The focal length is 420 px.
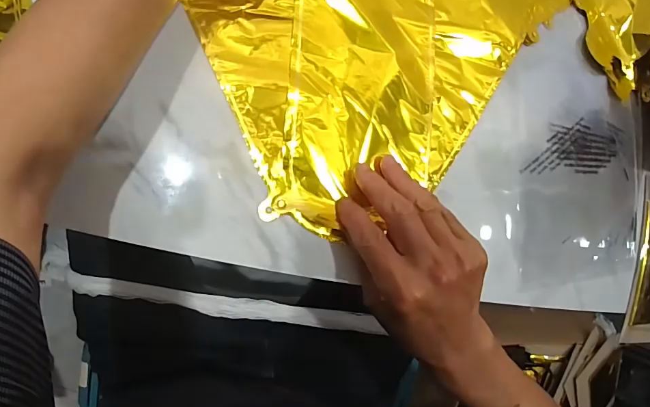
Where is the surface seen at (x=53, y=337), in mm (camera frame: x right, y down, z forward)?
(-632, 340, 821)

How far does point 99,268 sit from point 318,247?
307 millimetres

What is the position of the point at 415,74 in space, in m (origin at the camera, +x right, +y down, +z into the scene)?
(0.080, -0.104, 0.336)

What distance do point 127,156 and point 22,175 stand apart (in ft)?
0.41

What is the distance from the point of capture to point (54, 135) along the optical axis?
177 millimetres

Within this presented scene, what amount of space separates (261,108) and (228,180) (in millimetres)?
60

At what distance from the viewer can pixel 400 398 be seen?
667 millimetres

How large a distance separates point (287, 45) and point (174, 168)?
132 mm

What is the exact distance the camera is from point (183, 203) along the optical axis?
29.8cm

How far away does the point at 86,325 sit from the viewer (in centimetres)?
45.4

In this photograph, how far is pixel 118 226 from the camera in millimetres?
287

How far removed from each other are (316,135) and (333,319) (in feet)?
0.87

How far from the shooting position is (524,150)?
1.184ft

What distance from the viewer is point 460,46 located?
34.5 centimetres

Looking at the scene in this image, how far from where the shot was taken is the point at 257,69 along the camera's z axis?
12.28 inches

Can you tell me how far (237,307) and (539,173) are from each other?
0.36m

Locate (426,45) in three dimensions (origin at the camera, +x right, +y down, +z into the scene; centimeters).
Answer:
(9.4, -13.2, 33.9)

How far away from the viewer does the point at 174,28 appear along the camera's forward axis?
29.7 centimetres
